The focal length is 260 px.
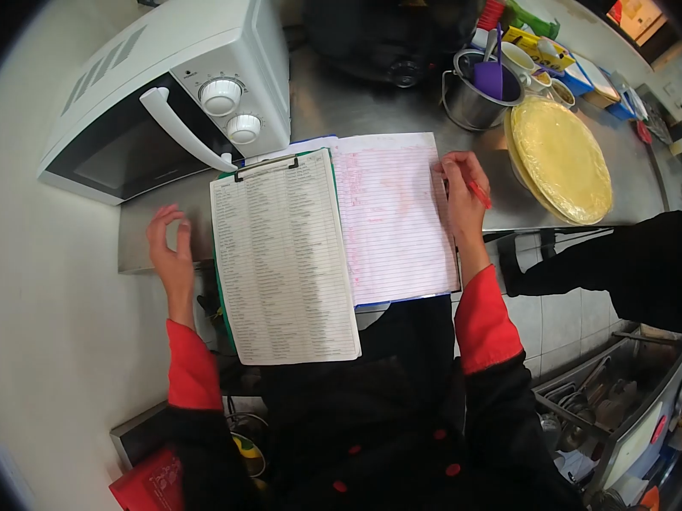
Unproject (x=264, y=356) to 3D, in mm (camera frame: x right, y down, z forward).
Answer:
(-130, 168, 403)

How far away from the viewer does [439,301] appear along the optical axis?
579 millimetres

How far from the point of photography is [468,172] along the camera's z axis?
0.344 meters

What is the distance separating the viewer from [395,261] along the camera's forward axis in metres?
0.396

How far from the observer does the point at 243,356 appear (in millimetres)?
412

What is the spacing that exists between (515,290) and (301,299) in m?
1.190

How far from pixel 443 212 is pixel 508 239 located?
3.471ft

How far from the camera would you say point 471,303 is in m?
0.346

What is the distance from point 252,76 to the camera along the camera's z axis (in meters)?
0.244

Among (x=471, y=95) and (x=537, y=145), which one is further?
(x=471, y=95)

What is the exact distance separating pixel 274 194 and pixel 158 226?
19.5cm

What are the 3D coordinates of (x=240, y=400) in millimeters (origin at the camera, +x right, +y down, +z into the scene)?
(-257, 361, 554)

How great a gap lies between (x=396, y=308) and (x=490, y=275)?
28.9 centimetres

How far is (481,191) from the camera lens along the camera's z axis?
12.56 inches

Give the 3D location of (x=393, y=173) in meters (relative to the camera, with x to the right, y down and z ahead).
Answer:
(0.082, -0.132, 0.399)

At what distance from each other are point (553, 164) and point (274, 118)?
422 mm

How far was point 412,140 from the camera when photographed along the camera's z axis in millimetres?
399

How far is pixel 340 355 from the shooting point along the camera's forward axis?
1.256 ft

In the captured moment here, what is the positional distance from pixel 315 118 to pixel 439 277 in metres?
0.357
